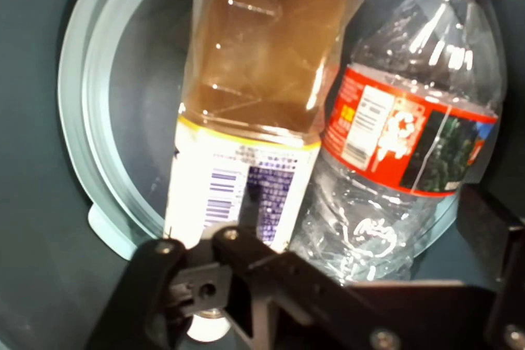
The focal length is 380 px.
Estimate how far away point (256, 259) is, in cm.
10.2
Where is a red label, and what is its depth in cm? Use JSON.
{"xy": [406, 139], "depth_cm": 14.7}
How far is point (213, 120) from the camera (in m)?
0.15
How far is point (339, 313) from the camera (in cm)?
7.6
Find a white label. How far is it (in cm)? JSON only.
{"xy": [228, 167], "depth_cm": 15.1}
